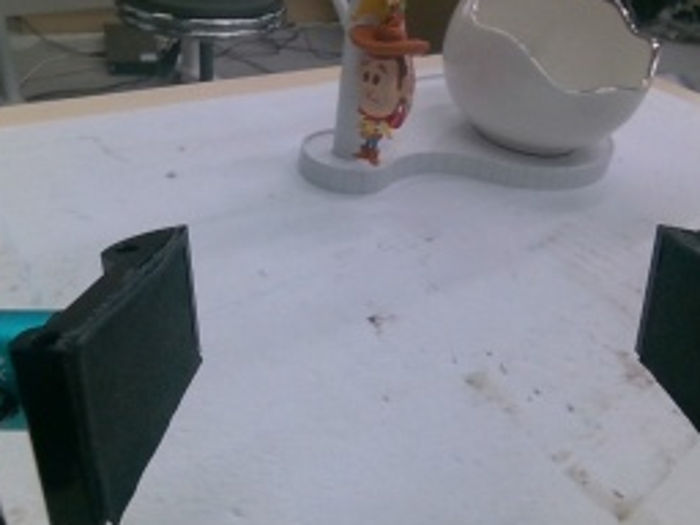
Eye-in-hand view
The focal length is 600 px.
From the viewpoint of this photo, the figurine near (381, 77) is 0.303 m away.
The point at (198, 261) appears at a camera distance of 0.281 m.
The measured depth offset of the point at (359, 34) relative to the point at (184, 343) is 0.200 m.
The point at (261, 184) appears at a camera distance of 0.345 m.
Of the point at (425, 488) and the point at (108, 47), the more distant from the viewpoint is the point at (108, 47).
